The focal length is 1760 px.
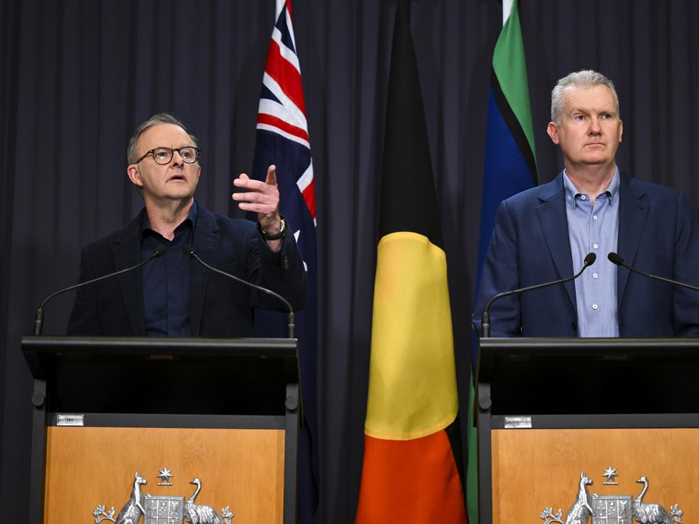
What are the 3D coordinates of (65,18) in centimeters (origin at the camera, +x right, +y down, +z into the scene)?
(-138, -118, 856)

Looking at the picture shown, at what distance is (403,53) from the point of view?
755 cm

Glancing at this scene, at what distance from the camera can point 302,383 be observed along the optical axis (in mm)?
7312

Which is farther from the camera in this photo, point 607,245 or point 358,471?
point 358,471

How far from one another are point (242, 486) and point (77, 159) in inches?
185

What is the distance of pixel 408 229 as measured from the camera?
715 cm

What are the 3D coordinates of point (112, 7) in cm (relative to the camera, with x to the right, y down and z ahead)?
(-115, -124, 860)

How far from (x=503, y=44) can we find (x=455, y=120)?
611mm

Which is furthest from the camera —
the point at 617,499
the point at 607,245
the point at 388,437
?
the point at 388,437

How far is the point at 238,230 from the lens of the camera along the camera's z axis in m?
5.82

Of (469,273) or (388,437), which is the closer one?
(388,437)

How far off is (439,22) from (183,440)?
4.86 meters

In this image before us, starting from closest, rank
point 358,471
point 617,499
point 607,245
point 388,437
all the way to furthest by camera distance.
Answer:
point 617,499 → point 607,245 → point 388,437 → point 358,471

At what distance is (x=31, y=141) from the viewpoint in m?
8.40

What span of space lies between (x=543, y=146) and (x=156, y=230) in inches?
116

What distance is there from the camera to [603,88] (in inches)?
228

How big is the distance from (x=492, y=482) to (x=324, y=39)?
4.84 m

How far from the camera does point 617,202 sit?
570 cm

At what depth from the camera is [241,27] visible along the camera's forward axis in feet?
27.9

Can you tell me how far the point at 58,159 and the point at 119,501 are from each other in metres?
4.69

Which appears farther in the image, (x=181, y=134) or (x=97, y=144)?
(x=97, y=144)

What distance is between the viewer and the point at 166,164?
5742 millimetres

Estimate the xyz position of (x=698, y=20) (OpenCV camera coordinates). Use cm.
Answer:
(167, -115, 842)
